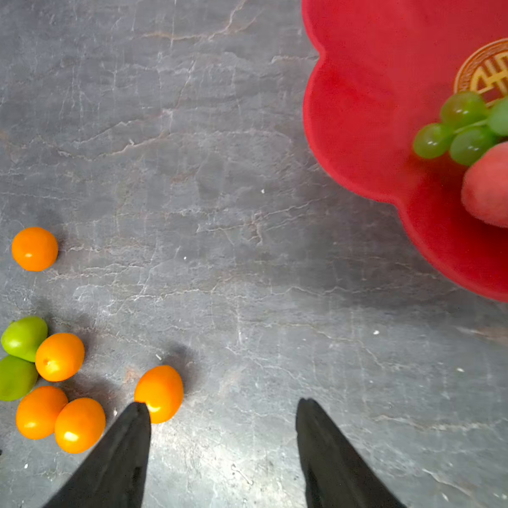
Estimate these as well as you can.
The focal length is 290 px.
Question: Which direction, right or left, would a robot push the gold emblem at pixel <486, 75> to get it to the fruit bowl at pixel <404, 51>?
Answer: Left

Question: Is it true that advancing the gripper 0.3 meters would make its fingertips overshoot the fruit bowl at pixel <404, 51>? Yes or no?
Answer: Yes

Question: To narrow the gap to the fruit bowl at pixel <404, 51>, which vertical direction should the gripper move in the picture?
Answer: Up

